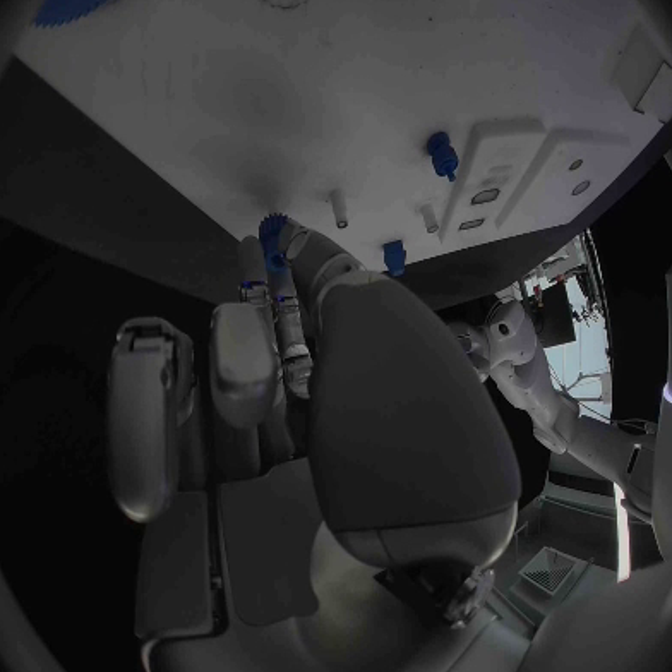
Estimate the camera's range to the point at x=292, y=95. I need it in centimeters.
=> 7.0cm.
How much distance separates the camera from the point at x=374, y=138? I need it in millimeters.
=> 98mm.
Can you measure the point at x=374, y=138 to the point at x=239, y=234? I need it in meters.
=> 0.102m.
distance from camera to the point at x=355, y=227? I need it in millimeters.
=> 172mm.
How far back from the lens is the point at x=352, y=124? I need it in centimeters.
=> 8.9cm.
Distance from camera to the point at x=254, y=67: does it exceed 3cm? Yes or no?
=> Yes.
